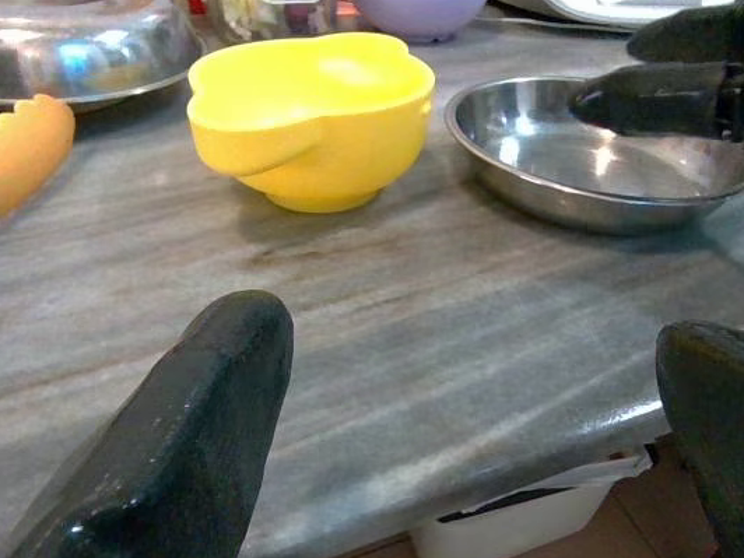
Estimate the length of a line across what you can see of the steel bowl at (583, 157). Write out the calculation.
Actual span: about 13.7 cm
Endpoints: (450, 101), (709, 211)
Span in the image = sqrt((709 - 450)^2 + (211 - 101)^2) = 281 px
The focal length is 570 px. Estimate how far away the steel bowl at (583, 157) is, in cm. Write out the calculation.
Distance = focal length * actual span / span in the image = 570 * 13.7 / 281 = 27.8 cm
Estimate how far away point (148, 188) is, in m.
0.259
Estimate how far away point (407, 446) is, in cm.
16.0
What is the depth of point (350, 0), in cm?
49.4
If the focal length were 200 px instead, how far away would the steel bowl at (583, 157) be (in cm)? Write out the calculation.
Distance = focal length * actual span / span in the image = 200 * 13.7 / 281 = 9.8 cm
